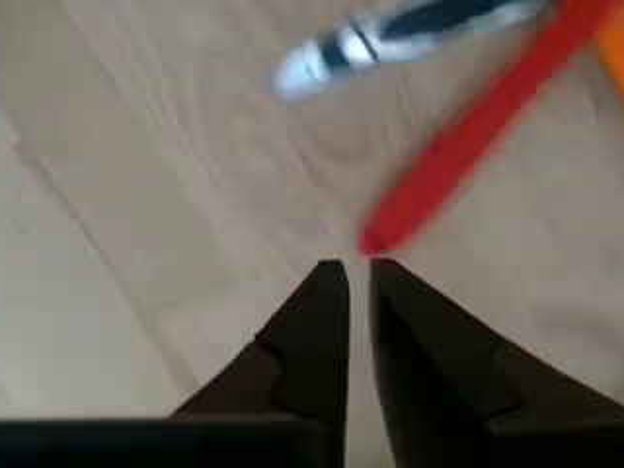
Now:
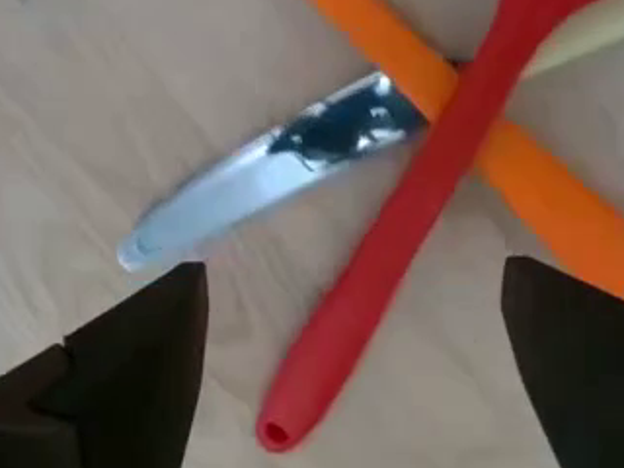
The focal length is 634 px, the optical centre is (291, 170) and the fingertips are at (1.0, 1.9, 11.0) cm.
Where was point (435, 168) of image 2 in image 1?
[559, 40]
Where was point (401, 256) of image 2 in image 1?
[515, 106]
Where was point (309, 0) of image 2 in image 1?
out of view
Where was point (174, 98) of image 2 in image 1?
out of view
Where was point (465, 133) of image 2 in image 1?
[592, 13]
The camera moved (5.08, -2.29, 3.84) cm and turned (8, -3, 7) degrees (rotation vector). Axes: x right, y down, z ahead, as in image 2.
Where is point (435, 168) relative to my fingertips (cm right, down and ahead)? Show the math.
In image 1: (559, 40)
Lens distortion: small
Corrected for the turn = (559, 40) rotated by (-8, 3, -7) degrees = (580, 95)
Shift in x = 580 − 435 = 145 px
Pixels from centre = 580 − 291 = 289 px
Depth = (focal length × move right − pixels from centre × move ahead) ÷ shift = (634 × 5.08 − 289 × 3.84) ÷ 145 = (3220.72 − 1109.76) ÷ 145 = 2110.96 ÷ 145 = 14.6 cm
Right of the camera = (x − centre x) × depth ÷ focal length = (435 − 291) × 14.6 ÷ 634 = 3.3 cm
Down from the camera = (y − centre y) × depth ÷ focal length = (168 − 170) × 14.6 ÷ 634 = 0.0 cm
Offset = (right, down, depth) − fingertips = (3.3, 0.0, 14.6) − (1.0, 1.9, 11.0) = (2.3, -1.9, 3.6) cm
Is that point where the fingertips would close? no
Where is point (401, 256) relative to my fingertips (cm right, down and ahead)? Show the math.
In image 1: (515, 106)
Lens distortion: small
Corrected for the turn = (515, 106) rotated by (-8, 3, -7) degrees = (547, 165)
Shift in x = 547 − 401 = 146 px
Pixels from centre = 547 − 291 = 256 px
Depth = (focal length × move right − pixels from centre × move ahead) ÷ shift = (634 × 5.08 − 256 × 3.84) ÷ 146 = (3220.72 − 983.04) ÷ 146 = 2237.68 ÷ 146 = 15.3 cm
Right of the camera = (x − centre x) × depth ÷ focal length = (401 − 291) × 15.3 ÷ 634 = 2.7 cm
Down from the camera = (y − centre y) × depth ÷ focal length = (256 − 170) × 15.3 ÷ 634 = 2.1 cm
Offset = (right, down, depth) − fingertips = (2.7, 2.1, 15.3) − (1.0, 1.9, 11.0) = (1.7, 0.2, 4.3) cm
Is that point where the fingertips would close? no
